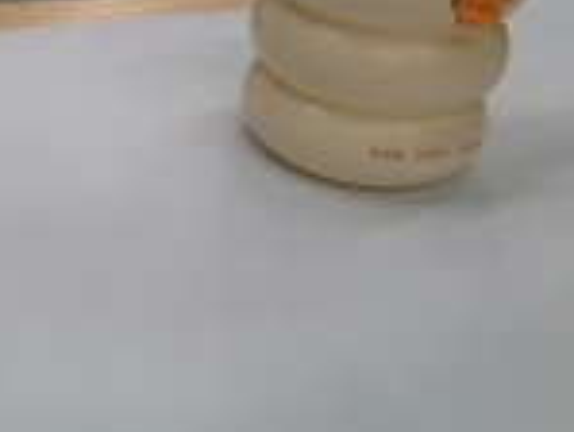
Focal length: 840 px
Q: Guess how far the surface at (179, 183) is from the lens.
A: 32.4cm
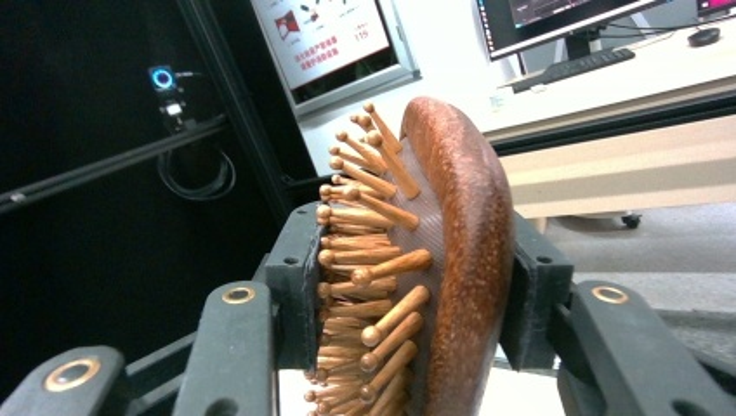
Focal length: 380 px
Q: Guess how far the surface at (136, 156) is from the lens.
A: 116.1cm
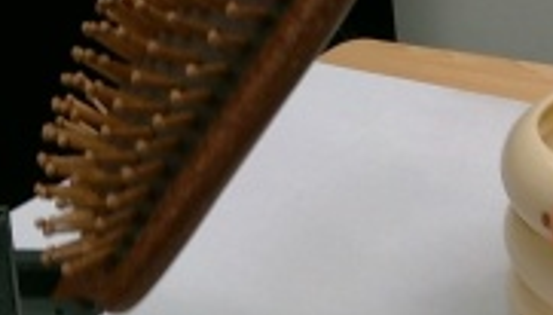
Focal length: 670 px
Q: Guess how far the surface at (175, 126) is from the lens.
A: 15.8cm
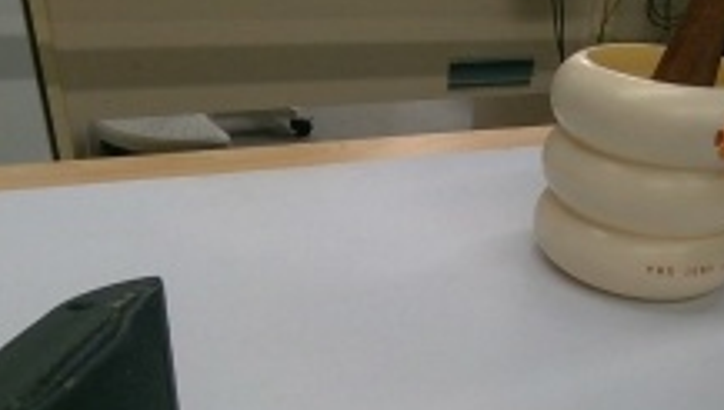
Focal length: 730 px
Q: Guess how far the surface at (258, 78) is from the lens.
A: 150.2cm
